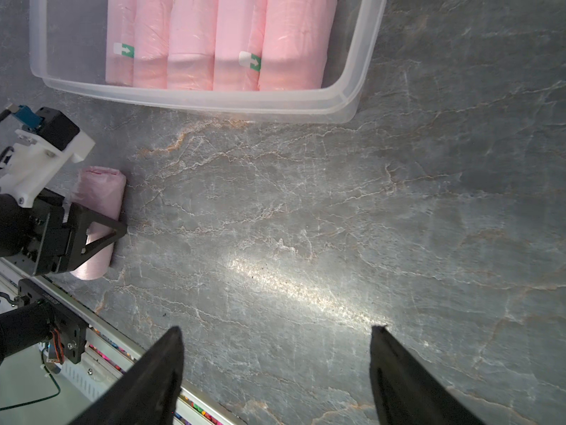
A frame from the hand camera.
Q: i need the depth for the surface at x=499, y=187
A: 16.8 cm
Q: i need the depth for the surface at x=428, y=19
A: 17.4 cm
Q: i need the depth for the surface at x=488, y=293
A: 17.5 cm
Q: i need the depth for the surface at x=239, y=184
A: 24.2 cm
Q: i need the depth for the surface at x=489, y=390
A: 18.1 cm
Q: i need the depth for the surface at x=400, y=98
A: 18.5 cm
